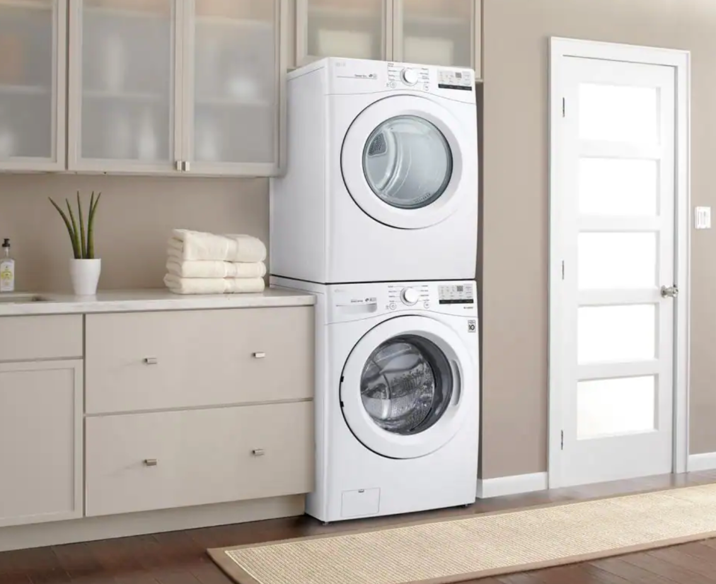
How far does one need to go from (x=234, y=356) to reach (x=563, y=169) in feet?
5.54

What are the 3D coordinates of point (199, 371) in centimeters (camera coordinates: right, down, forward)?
(-56, 28, 368)

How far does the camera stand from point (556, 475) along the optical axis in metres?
4.48

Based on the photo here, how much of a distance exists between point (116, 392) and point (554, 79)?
7.34ft

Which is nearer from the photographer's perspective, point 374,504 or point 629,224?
point 374,504

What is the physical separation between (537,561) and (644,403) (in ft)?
5.17

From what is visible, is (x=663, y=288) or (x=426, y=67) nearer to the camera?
(x=426, y=67)

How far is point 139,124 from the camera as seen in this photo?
381 cm

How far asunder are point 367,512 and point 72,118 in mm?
1782

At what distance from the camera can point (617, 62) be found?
15.1ft

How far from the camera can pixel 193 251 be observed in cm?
380

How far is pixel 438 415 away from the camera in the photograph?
4.08m

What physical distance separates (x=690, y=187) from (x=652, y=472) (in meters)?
1.31

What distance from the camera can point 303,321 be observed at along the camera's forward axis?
3865 mm

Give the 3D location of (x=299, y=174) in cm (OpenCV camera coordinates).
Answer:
(-22, -45, 398)

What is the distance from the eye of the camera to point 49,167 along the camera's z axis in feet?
12.1

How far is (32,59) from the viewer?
3.64 m

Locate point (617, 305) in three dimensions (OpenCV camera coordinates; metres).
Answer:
(1.15, 0.06, 4.66)

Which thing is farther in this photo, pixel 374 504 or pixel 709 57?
pixel 709 57

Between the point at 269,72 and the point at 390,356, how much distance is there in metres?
1.18

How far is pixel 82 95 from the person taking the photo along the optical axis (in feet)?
12.2
